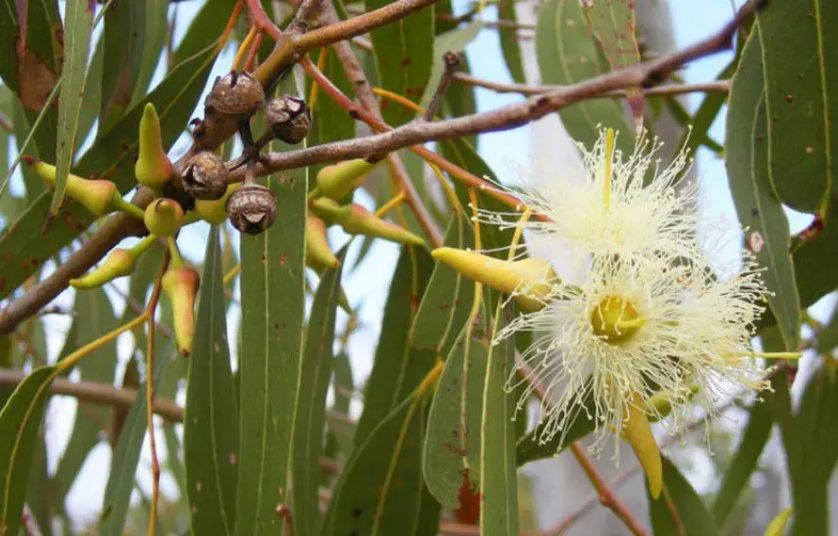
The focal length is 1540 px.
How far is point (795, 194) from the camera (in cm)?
24.6
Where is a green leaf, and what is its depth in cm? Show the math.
Location: (760, 191)
Edge pixels: (751, 36), (788, 347)
Span in the image = sqrt((788 - 751)^2 + (347 - 36)^2) = 313 px
Real span ≈ 5.0 cm
Distance = focal length * real span / span in the image = 1540 * 5.0 / 313 = 24.6 cm
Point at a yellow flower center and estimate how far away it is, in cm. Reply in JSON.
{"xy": [616, 320], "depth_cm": 23.7}
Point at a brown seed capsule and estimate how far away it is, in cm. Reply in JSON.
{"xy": [235, 95], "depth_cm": 22.0}
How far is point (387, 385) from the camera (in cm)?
31.5
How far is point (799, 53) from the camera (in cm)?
23.9
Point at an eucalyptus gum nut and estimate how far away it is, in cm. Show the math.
Location: (504, 275)
Edge pixels: (431, 251), (552, 290)
Span in the image = sqrt((552 - 431)^2 + (290 - 251)^2) = 127 px
Real span ≈ 1.8 cm
Distance = focal length * real span / span in the image = 1540 * 1.8 / 127 = 21.8 cm
